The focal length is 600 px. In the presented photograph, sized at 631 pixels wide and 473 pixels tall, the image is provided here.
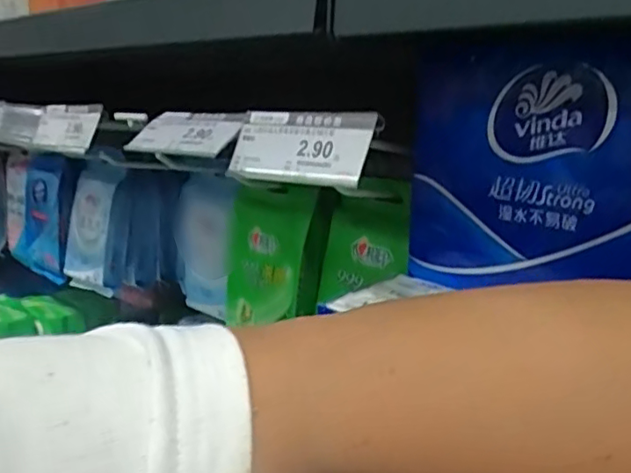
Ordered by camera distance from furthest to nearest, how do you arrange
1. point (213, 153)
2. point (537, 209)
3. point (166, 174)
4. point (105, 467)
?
point (166, 174)
point (213, 153)
point (537, 209)
point (105, 467)

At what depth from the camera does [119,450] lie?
0.146m

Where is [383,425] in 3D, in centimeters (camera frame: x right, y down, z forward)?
(1.8, 5.1, 16.2)

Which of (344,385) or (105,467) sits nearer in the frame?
(105,467)

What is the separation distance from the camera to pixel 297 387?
16.8 centimetres

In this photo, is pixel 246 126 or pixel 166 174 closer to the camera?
pixel 246 126

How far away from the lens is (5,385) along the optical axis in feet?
0.492

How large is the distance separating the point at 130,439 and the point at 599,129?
0.257m

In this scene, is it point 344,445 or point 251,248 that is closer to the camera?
point 344,445

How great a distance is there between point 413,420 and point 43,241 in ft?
2.058

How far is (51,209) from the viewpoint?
683 millimetres

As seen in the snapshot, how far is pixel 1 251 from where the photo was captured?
0.797m

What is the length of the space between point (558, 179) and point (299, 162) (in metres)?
0.140

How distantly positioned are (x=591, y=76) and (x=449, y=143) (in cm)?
13.4

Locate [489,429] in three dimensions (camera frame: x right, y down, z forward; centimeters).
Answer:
(4.8, 5.3, 16.5)

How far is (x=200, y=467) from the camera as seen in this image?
0.149m

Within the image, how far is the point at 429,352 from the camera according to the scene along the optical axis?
0.170 meters

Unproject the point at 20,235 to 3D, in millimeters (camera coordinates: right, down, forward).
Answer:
(-360, -2, 736)

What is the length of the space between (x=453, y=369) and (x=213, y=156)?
0.248 meters

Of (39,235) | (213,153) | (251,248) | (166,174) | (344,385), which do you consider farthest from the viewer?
(39,235)

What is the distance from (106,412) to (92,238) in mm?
547

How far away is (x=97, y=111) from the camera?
492 mm

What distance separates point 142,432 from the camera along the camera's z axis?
0.487 feet
